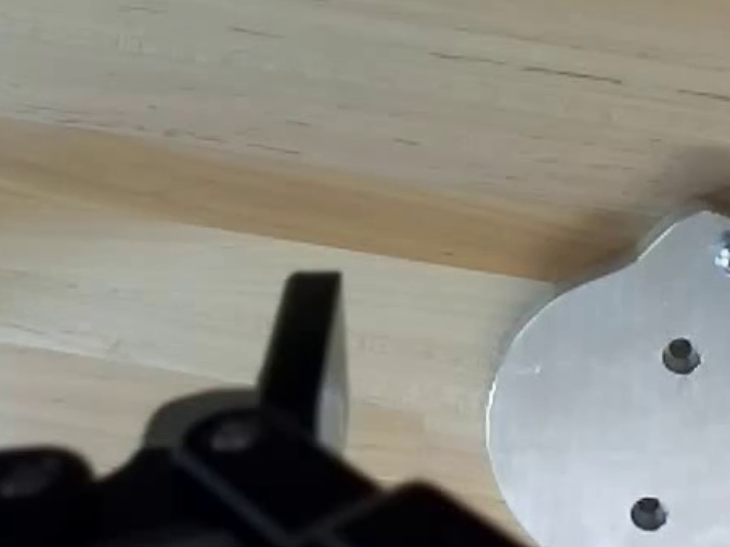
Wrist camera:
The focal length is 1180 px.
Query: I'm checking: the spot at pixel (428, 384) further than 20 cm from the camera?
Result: Yes.
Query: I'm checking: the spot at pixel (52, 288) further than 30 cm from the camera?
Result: Yes.
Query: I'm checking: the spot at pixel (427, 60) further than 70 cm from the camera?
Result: No.
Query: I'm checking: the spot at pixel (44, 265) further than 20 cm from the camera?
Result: Yes.
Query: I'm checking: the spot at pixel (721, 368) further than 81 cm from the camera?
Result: No.
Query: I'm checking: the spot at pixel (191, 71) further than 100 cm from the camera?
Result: No.
